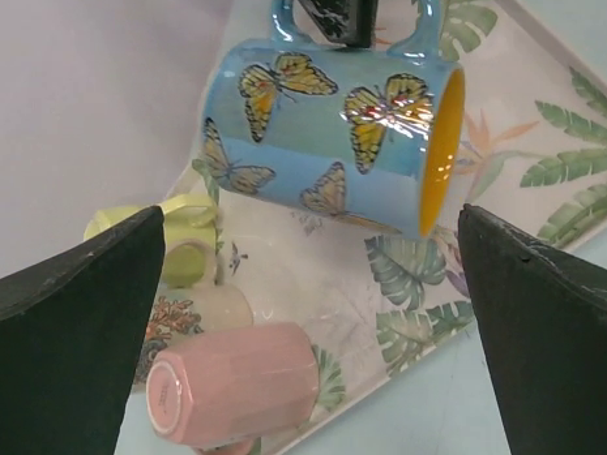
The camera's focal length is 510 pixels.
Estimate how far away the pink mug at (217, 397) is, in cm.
36.4
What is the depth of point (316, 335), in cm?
40.7
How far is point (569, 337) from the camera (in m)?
0.085
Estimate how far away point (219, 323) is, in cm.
44.3
